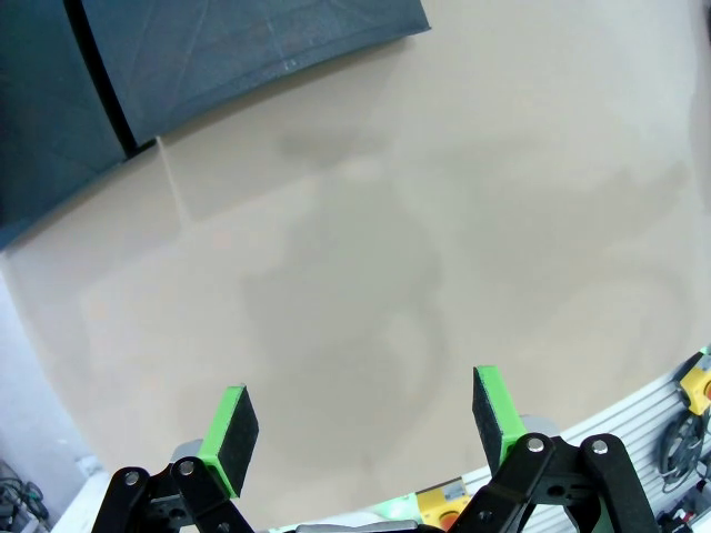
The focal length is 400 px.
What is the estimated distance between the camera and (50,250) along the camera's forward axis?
314 millimetres

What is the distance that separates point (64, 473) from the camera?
4.774 ft

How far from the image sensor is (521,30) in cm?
28.7

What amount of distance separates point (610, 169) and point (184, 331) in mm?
418

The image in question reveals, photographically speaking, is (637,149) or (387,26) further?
(637,149)

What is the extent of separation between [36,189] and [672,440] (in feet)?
3.184

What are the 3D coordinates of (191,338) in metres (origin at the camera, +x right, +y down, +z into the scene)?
(-0.147, 0.058, 0.338)

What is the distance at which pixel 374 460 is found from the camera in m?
0.372

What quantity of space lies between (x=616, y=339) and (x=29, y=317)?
0.618 meters

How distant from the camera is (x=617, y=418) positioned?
0.536 meters

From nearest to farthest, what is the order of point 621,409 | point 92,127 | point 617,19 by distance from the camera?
point 92,127 → point 617,19 → point 621,409

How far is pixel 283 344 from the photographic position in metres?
0.342

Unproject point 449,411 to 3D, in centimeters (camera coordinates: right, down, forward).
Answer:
(8.9, 13.1, 36.2)

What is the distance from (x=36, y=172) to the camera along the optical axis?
0.234 metres

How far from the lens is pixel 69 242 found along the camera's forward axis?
31.4 centimetres

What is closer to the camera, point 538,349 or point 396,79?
point 396,79

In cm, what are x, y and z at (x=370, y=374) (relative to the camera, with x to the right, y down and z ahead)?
(1.3, 9.0, 35.1)

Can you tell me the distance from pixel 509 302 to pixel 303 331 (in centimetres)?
18.2

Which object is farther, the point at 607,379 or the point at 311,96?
the point at 607,379

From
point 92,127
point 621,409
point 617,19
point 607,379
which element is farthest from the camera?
point 621,409

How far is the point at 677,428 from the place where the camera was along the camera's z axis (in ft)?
1.765

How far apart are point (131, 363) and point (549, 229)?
408 millimetres

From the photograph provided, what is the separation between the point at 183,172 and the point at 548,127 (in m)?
0.312
